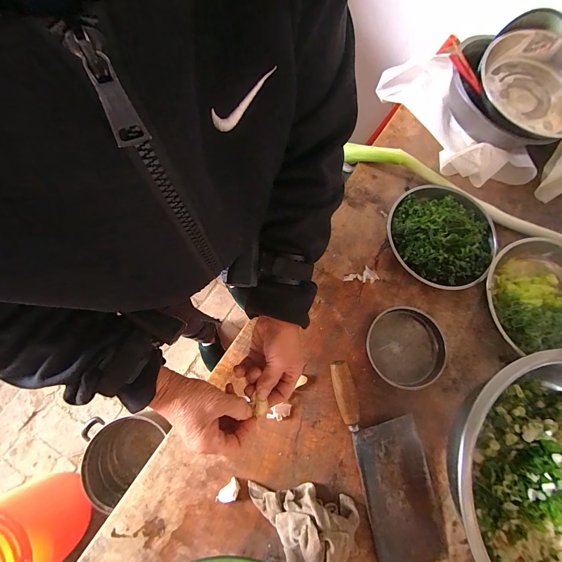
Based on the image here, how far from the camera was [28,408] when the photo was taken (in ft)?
3.341

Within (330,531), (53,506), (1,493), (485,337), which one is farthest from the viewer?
(1,493)

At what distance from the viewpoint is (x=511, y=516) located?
14.99 inches

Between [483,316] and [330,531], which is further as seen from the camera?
[483,316]

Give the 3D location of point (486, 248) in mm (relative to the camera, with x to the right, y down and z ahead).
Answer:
(370, -58, 498)

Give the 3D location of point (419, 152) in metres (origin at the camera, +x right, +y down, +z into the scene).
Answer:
(0.288, -0.267, 0.575)

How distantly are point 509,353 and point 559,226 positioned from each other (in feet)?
0.992

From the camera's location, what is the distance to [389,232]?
1.633ft

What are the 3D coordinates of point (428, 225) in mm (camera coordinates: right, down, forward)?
(261, -99, 490)

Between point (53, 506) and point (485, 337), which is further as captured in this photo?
point (53, 506)

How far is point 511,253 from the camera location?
1.712 ft

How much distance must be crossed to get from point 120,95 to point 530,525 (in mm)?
636

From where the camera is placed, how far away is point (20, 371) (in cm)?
24.9

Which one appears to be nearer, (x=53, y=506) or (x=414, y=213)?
(x=414, y=213)

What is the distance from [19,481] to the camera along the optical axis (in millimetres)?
961

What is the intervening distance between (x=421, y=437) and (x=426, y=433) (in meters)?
0.011

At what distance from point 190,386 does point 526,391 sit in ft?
1.705

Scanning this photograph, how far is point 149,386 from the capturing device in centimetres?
27.9

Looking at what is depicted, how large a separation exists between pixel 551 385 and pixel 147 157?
616 millimetres

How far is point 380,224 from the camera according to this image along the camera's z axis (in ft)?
1.736

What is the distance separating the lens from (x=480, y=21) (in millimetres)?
605

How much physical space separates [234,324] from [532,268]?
943 mm

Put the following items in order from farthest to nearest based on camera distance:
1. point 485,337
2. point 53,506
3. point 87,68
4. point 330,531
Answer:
point 53,506, point 485,337, point 330,531, point 87,68
